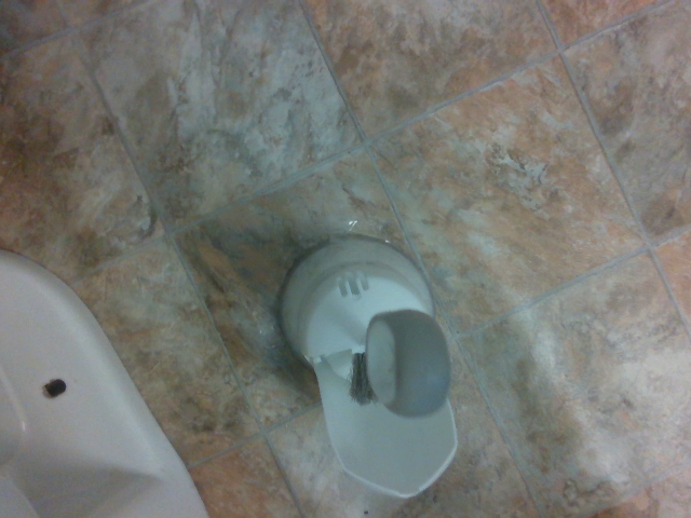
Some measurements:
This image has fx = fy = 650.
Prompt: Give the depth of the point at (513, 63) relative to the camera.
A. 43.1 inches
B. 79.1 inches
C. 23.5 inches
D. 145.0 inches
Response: C

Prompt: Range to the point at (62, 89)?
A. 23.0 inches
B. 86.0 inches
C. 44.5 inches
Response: A

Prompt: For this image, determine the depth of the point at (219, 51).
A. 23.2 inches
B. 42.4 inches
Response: A

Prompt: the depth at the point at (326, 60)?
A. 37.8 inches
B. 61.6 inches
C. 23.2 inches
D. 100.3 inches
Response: C

